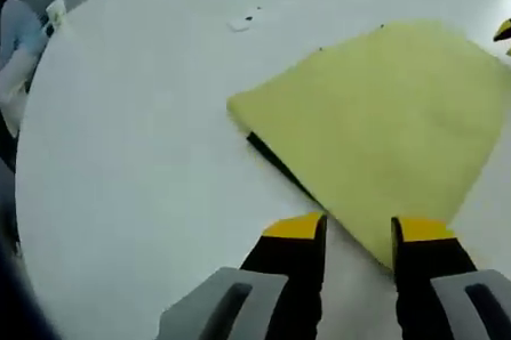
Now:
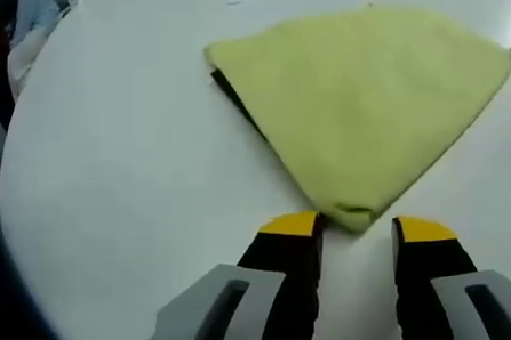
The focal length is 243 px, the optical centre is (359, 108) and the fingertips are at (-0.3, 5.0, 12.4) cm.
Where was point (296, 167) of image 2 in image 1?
[344, 217]
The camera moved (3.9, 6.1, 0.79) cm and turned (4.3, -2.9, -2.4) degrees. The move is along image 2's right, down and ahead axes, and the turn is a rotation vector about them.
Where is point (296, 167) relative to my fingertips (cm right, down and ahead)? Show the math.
Same point in image 1: (344, 217)
Lens distortion: too large to triangulate
Depth by eye ≈ 13.6 cm
Right of the camera ≈ -3.7 cm
Down from the camera ≈ 3.4 cm
Offset = (right, down, depth) - fingertips = (-3.7, 3.4, 13.6) - (-0.3, 5.0, 12.4) = (-3.4, -1.6, 1.2) cm
Would the fingertips close on that exact spot? maybe
